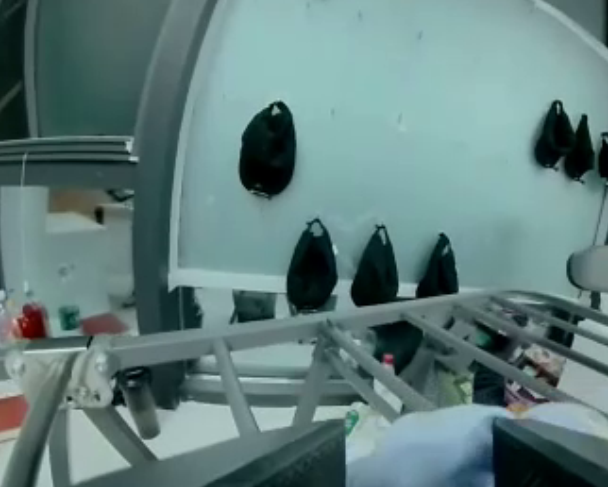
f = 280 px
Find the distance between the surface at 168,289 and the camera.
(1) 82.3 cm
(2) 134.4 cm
(1) 82.3 cm
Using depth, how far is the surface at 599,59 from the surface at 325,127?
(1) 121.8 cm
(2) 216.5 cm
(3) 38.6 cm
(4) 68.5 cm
(1) 121.8 cm
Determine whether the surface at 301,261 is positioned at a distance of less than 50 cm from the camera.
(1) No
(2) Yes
(1) No
